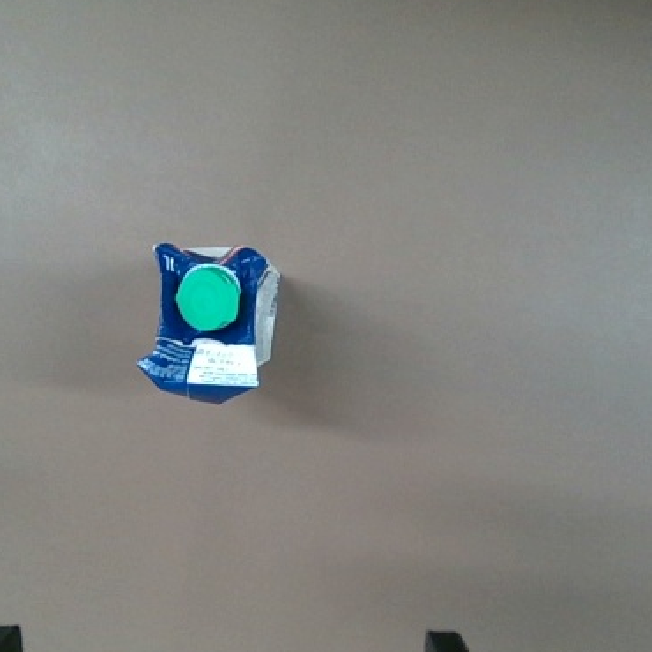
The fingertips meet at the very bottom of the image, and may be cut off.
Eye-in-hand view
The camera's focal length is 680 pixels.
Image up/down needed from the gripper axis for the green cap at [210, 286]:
Up
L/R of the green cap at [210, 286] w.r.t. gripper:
Left
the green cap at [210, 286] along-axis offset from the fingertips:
0.189 m
